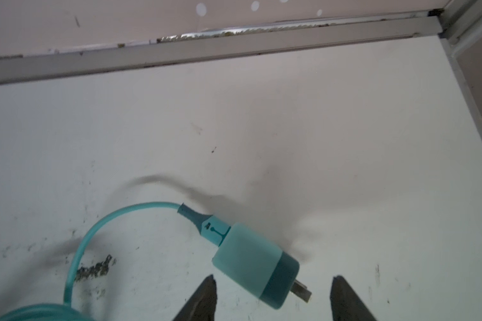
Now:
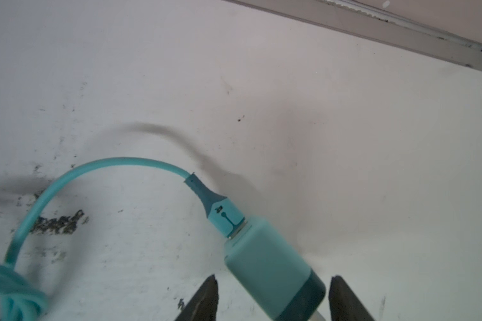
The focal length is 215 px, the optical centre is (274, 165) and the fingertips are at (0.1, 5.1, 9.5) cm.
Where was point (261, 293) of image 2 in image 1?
[245, 280]
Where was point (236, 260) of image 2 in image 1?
[219, 261]
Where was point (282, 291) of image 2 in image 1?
[261, 274]
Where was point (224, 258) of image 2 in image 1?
[212, 262]
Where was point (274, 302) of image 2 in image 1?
[256, 284]
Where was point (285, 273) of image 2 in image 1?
[261, 260]
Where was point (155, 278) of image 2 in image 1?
[174, 294]
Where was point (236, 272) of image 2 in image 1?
[224, 270]
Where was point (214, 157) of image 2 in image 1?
[198, 187]
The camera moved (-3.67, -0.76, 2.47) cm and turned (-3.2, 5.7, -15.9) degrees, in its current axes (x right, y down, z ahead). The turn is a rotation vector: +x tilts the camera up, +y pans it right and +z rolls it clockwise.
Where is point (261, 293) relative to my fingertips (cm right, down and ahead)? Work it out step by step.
In image 1: (245, 280)
Lens distortion: small
Without the rotation = (245, 280) rotated by (3.2, -5.7, 15.9) degrees = (195, 253)
Disparity in x = 195 − 261 = -66 px
Pixels from centre = 195 − 274 = -79 px
Depth = (focal length × move right − pixels from centre × move ahead) / disparity = (215 × (-3.67) − (-79) × 2.47) / (-66) = (-789.05 − (-195.13)) / (-66) = -593.92 / (-66) = 9.0 cm
Right of the camera ≈ -0.6 cm
Down from the camera ≈ 5.0 cm
From the fingertips = (right, down, depth) − fingertips = (-0.6, 5.0, 9.0) − (0.1, 5.1, 9.5) = (-0.7, -0.1, -0.5) cm
Between the fingers? yes
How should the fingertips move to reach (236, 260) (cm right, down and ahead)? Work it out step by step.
In image 1: (219, 261)
Lens distortion: small
Without the rotation = (219, 261) rotated by (3.2, -5.7, 15.9) degrees = (174, 228)
Disparity in x = 174 − 236 = -62 px
Pixels from centre = 174 − 274 = -100 px
Depth = (focal length × move right − pixels from centre × move ahead) / disparity = (215 × (-3.67) − (-100) × 2.47) / (-62) = (-789.05 − (-247)) / (-62) = -542.05 / (-62) = 8.7 cm
Right of the camera ≈ -1.6 cm
Down from the camera ≈ 3.6 cm
From the fingertips = (right, down, depth) − fingertips = (-1.6, 3.6, 8.7) − (0.1, 5.1, 9.5) = (-1.7, -1.5, -0.8) cm
Between the fingers? maybe
